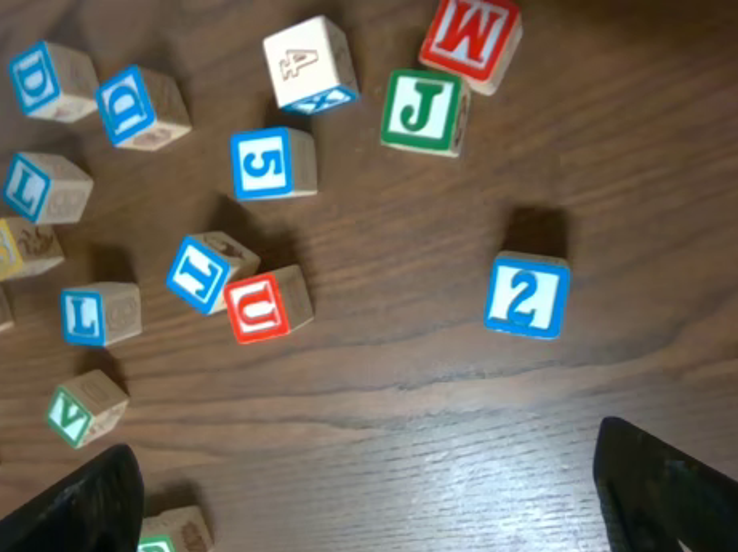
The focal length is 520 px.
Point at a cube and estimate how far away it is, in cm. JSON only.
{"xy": [308, 48], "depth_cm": 22.1}
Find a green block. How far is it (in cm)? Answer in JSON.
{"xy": [428, 95], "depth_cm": 20.8}
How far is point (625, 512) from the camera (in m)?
0.085
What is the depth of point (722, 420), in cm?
21.9
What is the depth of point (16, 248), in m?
0.298
